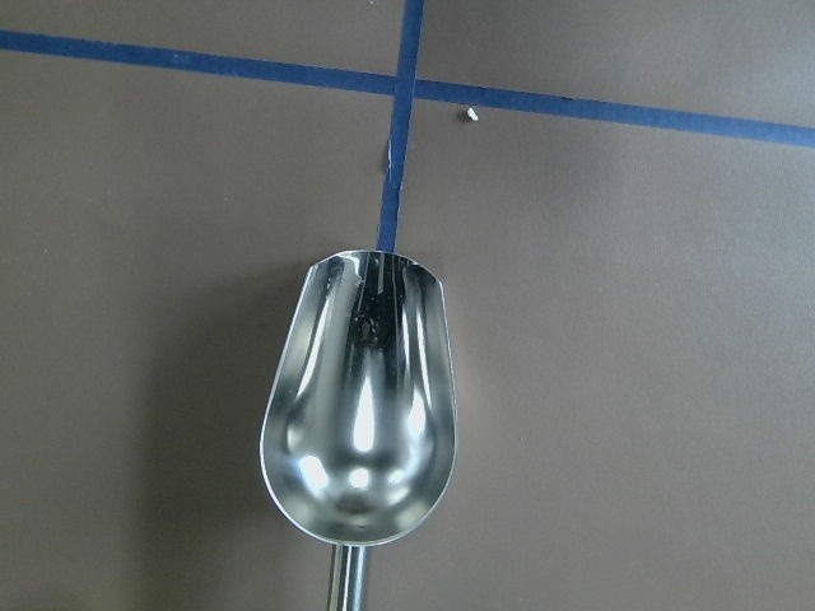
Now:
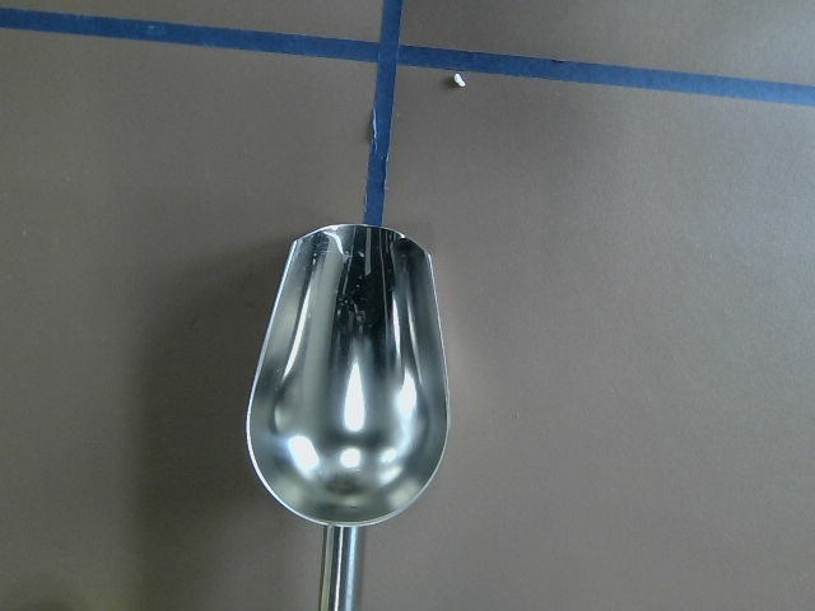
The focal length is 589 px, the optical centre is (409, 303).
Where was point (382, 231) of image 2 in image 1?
[395, 257]
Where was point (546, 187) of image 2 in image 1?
[554, 219]
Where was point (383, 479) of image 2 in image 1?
[391, 499]
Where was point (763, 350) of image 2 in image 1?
[760, 380]
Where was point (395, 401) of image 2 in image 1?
[404, 422]
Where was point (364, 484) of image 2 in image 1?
[372, 504]
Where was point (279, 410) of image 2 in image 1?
[291, 430]
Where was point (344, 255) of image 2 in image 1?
[357, 279]
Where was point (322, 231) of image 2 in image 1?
[337, 256]
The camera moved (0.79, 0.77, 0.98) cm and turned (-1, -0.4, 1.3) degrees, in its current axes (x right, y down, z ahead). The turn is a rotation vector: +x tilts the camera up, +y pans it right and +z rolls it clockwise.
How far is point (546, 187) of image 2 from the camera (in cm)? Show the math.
Match in image 1: (554, 219)
Lens distortion: small
Corrected for the turn = (554, 219) rotated by (1, 0.4, -1.3) degrees = (557, 205)
Disparity in y = 205 - 187 = 18 px
Pixels from centre = 205 - 303 = -98 px
Depth = (focal length · move down - pixels from centre · move ahead) / disparity = (589 · 0.77 - (-98) · 0.98) / 18 = (453.53 - (-96.04)) / 18 = 549.57 / 18 = 30.5 cm
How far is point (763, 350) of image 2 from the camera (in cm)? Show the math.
Match in image 1: (760, 380)
Lens distortion: small
Corrected for the turn = (760, 380) rotated by (1, 0.4, -1.3) degrees = (766, 362)
Disparity in y = 362 - 350 = 12 px
Pixels from centre = 362 - 303 = 59 px
Depth = (focal length · move down - pixels from centre · move ahead) / disparity = (589 · 0.77 - 59 · 0.98) / 12 = (453.53 - 57.82) / 12 = 395.71 / 12 = 33.0 cm
